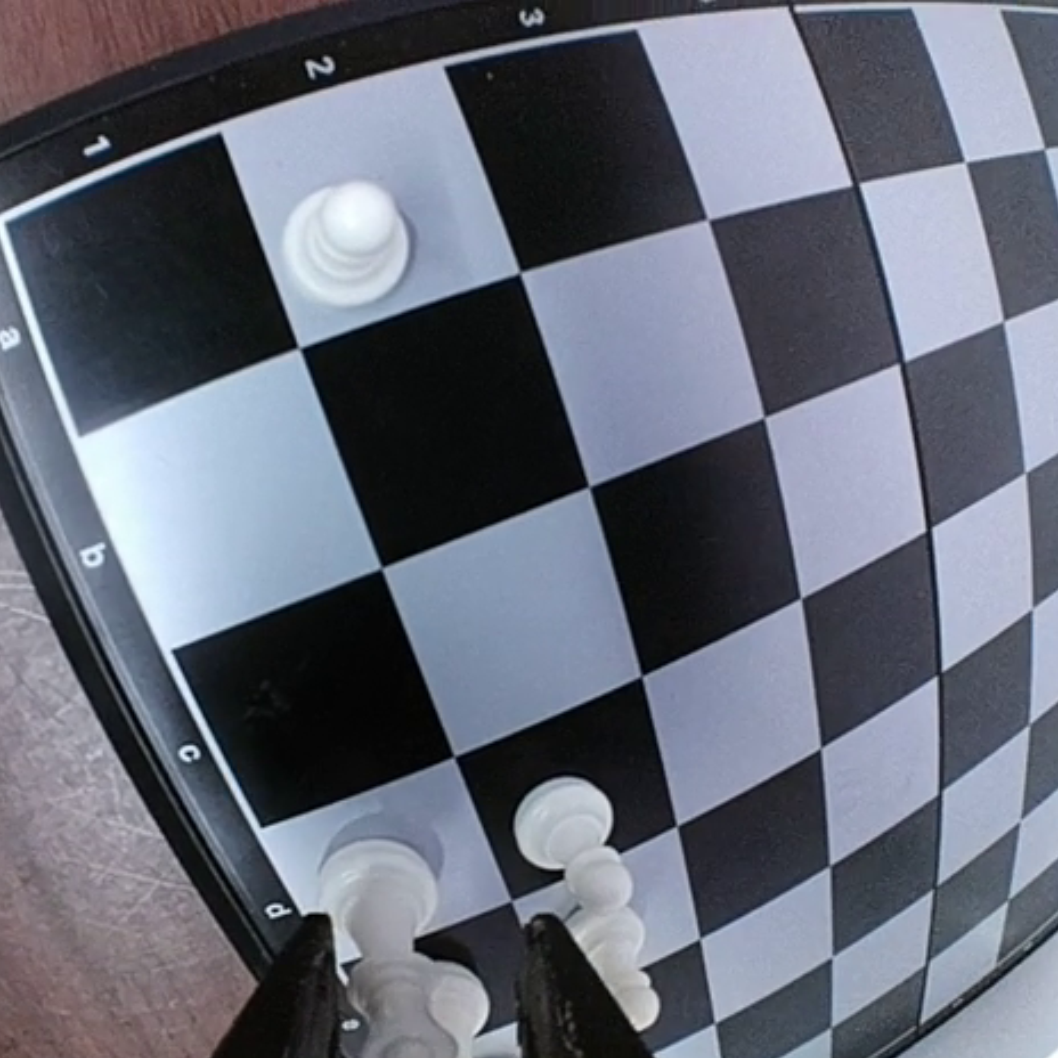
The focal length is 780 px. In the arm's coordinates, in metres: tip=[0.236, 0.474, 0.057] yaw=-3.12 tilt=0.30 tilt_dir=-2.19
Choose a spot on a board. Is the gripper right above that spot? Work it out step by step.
Board: at (707, 498)
Spot straight below the gripper: (420, 923)
Offset right in the picture ≈ 0.048 m
Offset up in the picture ≈ 0.056 m
Picture right, in the arm's axes = (cos(yaw), sin(yaw)) = (cos(-3.12), sin(-3.12)) = (-1.000, -0.022)
Picture up, in the arm's axes = (-sin(yaw), cos(yaw)) = (0.022, -1.000)
Move = offset right × picture right + offset up × picture up = 0.048 × (-1.000, -0.022) + 0.056 × (0.022, -1.000) = (-0.047, -0.057) m
New position = tip + move = (0.236, 0.474) + (-0.047, -0.057) = (0.189, 0.417) m
Distance to move = √((-0.047)² + (-0.057)²) = 0.074 m
Lined up (within 0.02 m)? 0.074 ≥ 0.02, so no
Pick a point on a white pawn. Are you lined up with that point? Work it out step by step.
White pawn: at (347, 238)
Spot straight below the gripper: (420, 923)
Offset right in the picture ≈ -0.007 m
Offset up in the picture ≈ 0.087 m
Picture right, in the arm's axes = (cos(yaw), sin(yaw)) = (cos(-3.12), sin(-3.12)) = (-1.000, -0.022)
Picture up, in the arm's axes = (-sin(yaw), cos(yaw)) = (0.022, -1.000)
Move = offset right × picture right + offset up × picture up = -0.007 × (-1.000, -0.022) + 0.087 × (0.022, -1.000) = (0.009, -0.087) m
New position = tip + move = (0.236, 0.474) + (0.009, -0.087) = (0.245, 0.387) m
Distance to move = √(0.009² + (-0.087)²) = 0.087 m
Lined up (within 0.02 m)? 0.087 ≥ 0.02, so no
